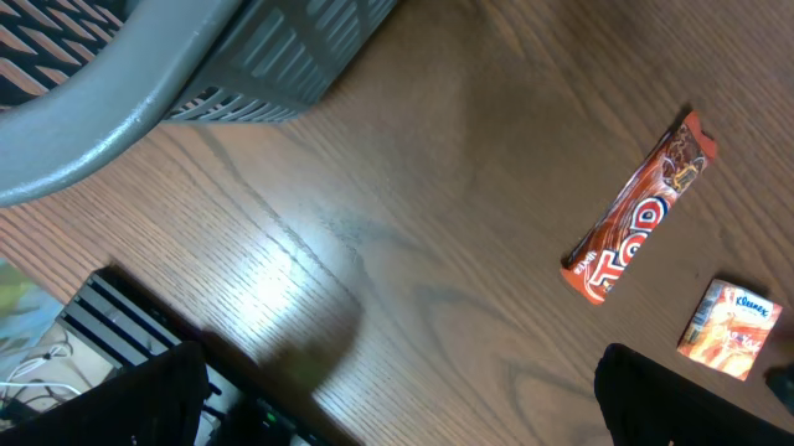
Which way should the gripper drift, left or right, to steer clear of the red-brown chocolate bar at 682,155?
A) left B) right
A) left
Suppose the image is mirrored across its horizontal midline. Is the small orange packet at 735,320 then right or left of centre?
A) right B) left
A) right
